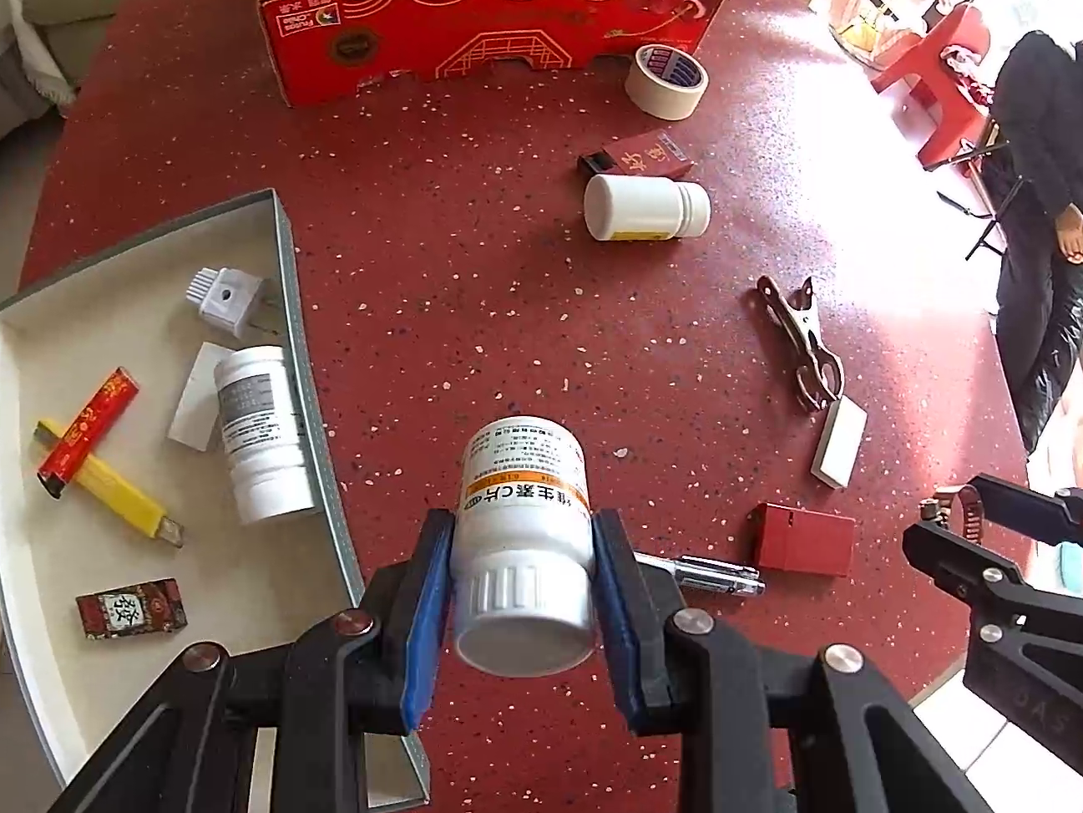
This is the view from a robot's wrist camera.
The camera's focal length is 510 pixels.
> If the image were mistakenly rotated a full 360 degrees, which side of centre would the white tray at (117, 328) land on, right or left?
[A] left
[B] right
[A] left
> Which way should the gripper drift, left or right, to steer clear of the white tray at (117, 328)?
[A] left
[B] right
[B] right
